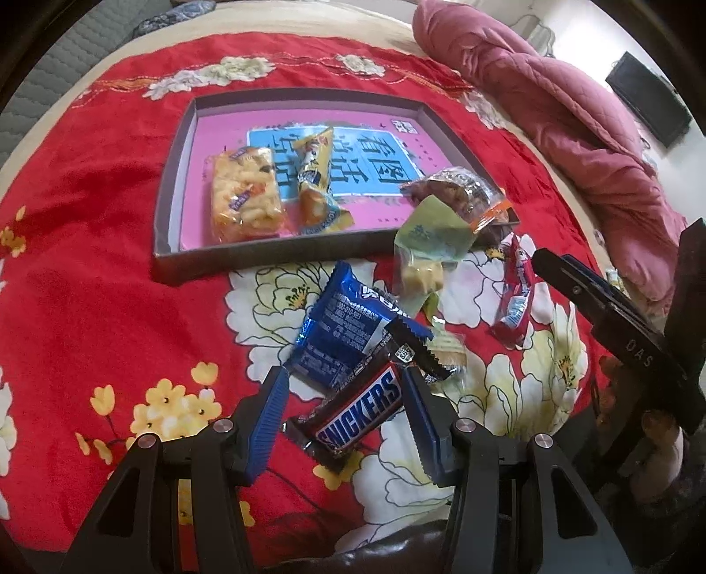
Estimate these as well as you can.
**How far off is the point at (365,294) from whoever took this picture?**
It's roughly 0.151 metres from the lens.

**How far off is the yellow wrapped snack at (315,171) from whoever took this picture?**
It's roughly 0.185 metres from the lens.

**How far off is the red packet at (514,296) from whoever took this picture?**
It's roughly 0.199 metres from the lens.

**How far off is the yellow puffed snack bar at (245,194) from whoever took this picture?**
It's roughly 0.156 metres from the lens.

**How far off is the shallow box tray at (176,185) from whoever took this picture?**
It's roughly 0.170 metres from the lens.

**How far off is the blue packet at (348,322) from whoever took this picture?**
It's roughly 0.142 metres from the lens.

